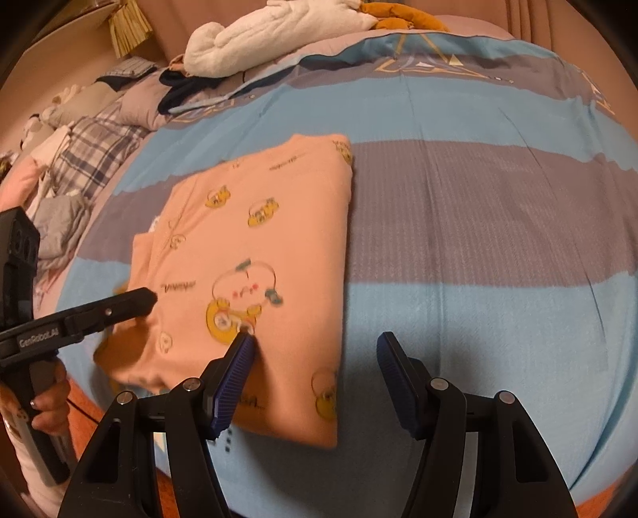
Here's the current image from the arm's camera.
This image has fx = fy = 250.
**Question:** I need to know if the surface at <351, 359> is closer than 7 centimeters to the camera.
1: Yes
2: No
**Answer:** 2: No

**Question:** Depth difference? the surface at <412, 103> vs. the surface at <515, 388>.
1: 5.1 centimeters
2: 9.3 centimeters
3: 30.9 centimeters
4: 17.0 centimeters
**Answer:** 4: 17.0 centimeters

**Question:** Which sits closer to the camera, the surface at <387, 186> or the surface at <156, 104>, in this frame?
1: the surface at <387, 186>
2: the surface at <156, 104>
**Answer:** 1: the surface at <387, 186>

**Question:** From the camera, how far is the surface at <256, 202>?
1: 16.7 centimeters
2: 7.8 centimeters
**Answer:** 1: 16.7 centimeters

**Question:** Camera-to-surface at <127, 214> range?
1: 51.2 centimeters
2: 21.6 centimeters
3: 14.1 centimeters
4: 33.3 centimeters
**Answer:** 4: 33.3 centimeters

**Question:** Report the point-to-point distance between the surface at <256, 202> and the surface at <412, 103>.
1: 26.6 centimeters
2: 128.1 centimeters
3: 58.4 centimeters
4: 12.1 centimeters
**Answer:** 1: 26.6 centimeters

